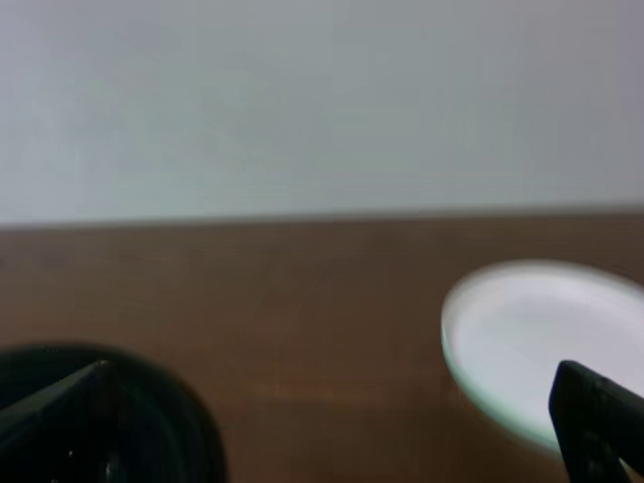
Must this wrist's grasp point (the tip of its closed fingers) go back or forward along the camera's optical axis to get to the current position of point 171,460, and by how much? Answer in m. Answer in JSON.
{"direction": "forward", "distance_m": 0.186}

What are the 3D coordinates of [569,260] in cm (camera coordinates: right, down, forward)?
(26.5, 2.1, 46.0)

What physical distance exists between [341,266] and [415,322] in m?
0.12

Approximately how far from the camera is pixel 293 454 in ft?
0.94

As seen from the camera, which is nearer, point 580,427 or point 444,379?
point 580,427

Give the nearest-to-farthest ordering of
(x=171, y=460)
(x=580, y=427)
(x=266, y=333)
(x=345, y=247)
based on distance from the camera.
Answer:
(x=580, y=427)
(x=171, y=460)
(x=266, y=333)
(x=345, y=247)

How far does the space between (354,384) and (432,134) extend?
13.79 inches

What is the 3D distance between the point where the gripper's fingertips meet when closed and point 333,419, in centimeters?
23.3

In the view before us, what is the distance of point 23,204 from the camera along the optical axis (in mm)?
680

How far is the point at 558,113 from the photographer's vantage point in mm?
525

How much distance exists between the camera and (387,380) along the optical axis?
0.34m

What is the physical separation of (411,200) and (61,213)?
1.757ft

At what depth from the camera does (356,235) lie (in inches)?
21.64

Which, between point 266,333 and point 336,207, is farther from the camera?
point 336,207

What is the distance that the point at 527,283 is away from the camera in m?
0.40

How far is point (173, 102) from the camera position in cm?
57.6

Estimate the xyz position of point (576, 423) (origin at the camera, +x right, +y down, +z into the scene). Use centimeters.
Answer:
(5.1, 3.6, 8.5)

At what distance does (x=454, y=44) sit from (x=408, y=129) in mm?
110

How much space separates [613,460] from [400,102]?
20.12 inches

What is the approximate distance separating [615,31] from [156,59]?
54.6 cm

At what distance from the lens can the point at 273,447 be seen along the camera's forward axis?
0.29 m

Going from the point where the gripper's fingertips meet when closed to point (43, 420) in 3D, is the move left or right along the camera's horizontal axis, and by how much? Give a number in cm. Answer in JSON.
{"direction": "left", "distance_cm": 4.8}

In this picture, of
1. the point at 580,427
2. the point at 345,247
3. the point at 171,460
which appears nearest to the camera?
the point at 580,427

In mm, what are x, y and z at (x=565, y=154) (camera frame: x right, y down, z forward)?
(311, -111, 547)

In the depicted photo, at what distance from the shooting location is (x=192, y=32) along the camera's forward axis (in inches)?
21.01

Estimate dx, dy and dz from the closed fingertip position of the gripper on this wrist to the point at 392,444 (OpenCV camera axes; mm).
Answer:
(45, 100, 192)

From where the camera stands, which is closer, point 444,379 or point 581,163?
point 444,379
